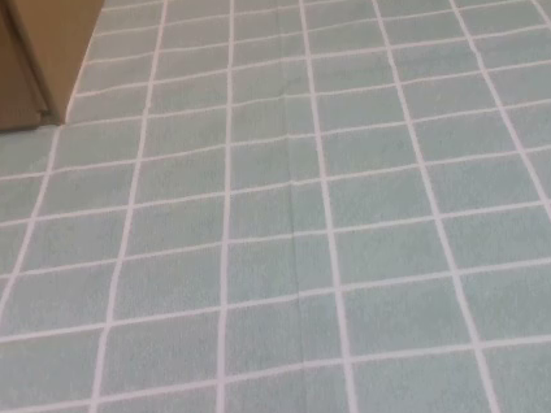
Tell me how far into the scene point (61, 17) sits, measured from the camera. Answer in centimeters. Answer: The camera is 47.4 cm from point (61, 17).
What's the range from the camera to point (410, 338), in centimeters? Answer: The camera is 29.0 cm from point (410, 338).
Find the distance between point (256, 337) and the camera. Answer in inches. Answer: 11.9 in from the camera.
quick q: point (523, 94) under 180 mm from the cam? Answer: no
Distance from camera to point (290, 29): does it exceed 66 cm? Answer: no
